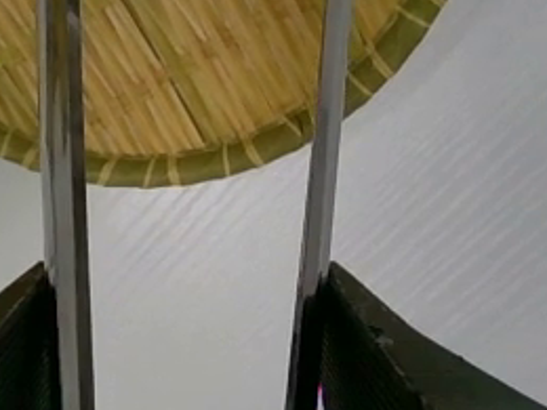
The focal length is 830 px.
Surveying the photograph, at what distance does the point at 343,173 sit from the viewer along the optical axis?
25.6 centimetres

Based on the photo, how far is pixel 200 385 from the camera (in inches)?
11.53

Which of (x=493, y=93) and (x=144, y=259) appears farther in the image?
(x=144, y=259)

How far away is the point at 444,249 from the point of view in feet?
0.881

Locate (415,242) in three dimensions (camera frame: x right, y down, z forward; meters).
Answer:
(0.045, 0.012, 0.267)

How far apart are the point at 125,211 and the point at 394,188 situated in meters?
0.085

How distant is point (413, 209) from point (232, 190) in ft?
0.186

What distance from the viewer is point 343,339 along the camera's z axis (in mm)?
118

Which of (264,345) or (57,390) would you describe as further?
(264,345)

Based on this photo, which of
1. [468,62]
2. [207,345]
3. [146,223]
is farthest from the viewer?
[207,345]

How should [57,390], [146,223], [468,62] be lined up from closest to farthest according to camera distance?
[57,390]
[468,62]
[146,223]

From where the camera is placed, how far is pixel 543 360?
288 millimetres

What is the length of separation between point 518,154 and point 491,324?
6.2 cm

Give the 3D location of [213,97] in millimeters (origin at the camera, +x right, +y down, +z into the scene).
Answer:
(-17, -30, 231)

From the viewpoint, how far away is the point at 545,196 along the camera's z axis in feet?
0.855

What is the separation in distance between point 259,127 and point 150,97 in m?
0.032

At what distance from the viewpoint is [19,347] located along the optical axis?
10.7 centimetres

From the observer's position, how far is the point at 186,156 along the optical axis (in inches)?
9.23

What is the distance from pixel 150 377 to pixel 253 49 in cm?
12.8

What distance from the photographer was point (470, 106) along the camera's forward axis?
0.247 m

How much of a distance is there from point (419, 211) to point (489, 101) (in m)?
0.040

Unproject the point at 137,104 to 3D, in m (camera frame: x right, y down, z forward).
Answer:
(-0.039, -0.029, 0.232)
